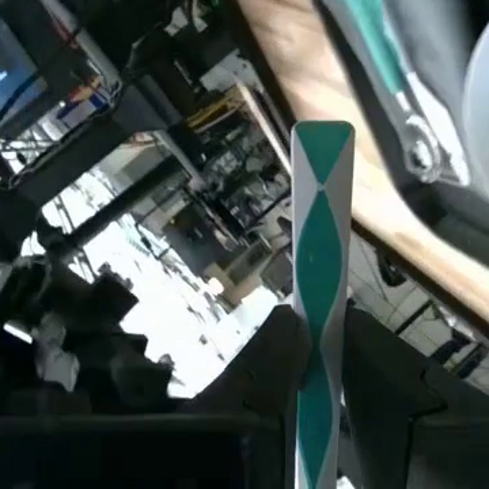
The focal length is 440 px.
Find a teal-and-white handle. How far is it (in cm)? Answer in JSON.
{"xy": [321, 147], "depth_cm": 9.2}
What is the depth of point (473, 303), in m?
0.585
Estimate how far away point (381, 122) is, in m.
0.393
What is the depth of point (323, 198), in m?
0.093
